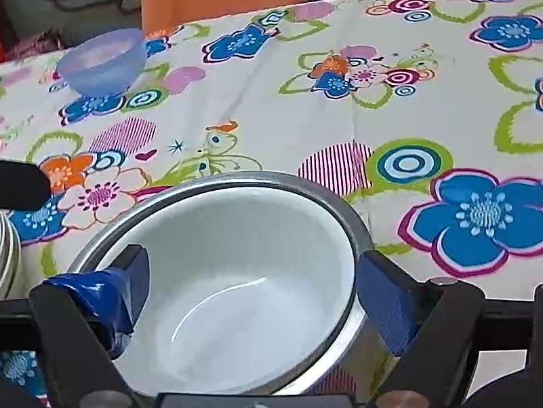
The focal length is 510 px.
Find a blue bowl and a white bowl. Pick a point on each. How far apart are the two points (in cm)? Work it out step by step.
Blue bowl: at (106, 64), depth: about 48.0 cm
White bowl: at (252, 267), depth: about 26.3 cm
Offset in the image plane: about 20.1 cm
Depth offset = 48.0 - 26.3 = 21.7 cm
Straight-line distance = sqrt(offset in the image plane^2 + depth offset^2) = sqrt(20.1^2 + 21.7^2) = 29.6 cm
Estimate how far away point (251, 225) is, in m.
0.252
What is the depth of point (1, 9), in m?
1.734
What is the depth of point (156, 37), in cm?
64.0
